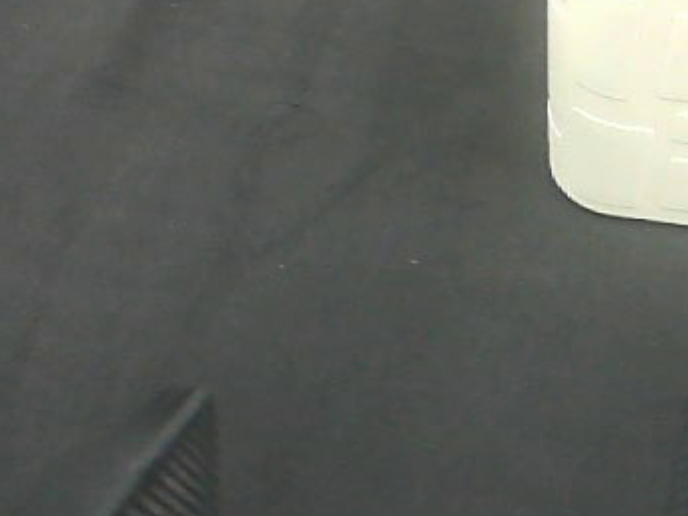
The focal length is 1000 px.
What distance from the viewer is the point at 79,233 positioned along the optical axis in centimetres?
47.2

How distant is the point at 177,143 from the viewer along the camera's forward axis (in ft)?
1.635

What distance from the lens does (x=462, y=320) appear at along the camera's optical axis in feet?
1.394

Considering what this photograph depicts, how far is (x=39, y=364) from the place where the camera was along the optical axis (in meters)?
0.433

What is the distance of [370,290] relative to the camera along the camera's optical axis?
1.440ft

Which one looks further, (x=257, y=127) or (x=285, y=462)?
(x=257, y=127)

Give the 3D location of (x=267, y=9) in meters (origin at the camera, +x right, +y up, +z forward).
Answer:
(-0.042, 0.137, 0.552)

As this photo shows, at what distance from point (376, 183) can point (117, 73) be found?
0.156 meters

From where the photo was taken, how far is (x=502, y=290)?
432 mm

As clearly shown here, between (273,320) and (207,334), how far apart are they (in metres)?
0.028

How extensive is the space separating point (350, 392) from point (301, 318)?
0.137 feet

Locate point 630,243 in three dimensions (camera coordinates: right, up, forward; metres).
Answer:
(0.128, 0.006, 0.440)

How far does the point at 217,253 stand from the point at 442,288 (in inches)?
4.03

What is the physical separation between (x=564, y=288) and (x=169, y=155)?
201 mm

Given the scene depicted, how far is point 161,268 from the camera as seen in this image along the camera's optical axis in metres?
0.456

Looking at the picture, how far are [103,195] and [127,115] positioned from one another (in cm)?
5.2

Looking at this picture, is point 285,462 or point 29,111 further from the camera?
point 29,111

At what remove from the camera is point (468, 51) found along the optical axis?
0.520 m

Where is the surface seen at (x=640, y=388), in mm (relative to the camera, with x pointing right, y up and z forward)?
(119, -53, 398)

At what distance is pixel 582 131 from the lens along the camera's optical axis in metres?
0.405
